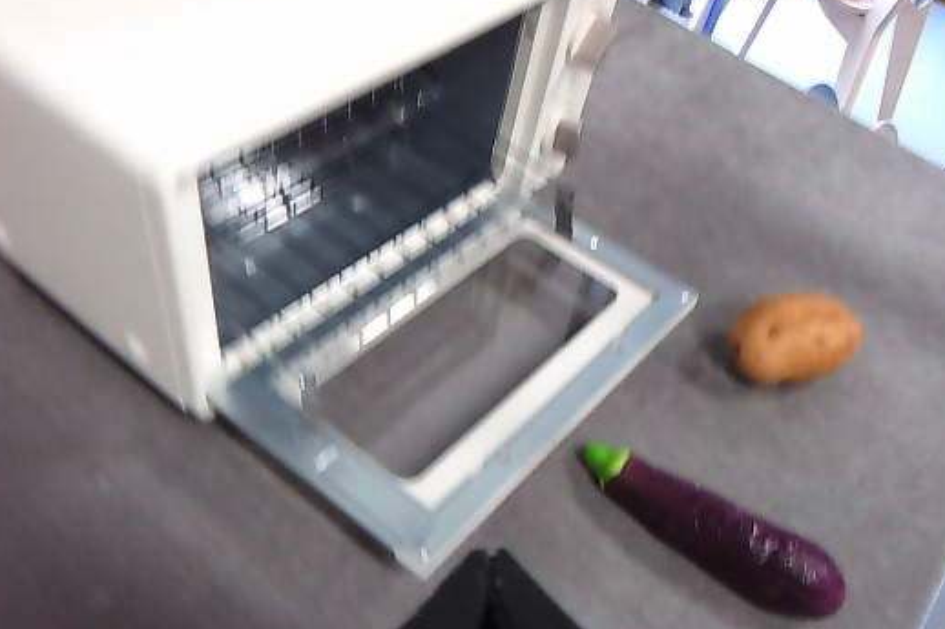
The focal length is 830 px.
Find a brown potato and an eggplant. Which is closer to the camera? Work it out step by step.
Brown potato: pixel (796, 338), depth ≈ 56.0 cm
Eggplant: pixel (723, 531), depth ≈ 47.9 cm
Comparison: 47.9 < 56.0
Closer: eggplant
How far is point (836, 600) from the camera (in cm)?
47.2
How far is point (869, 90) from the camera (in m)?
2.054
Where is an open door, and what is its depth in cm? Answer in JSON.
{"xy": [486, 381], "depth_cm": 55.6}
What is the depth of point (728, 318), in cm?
63.3
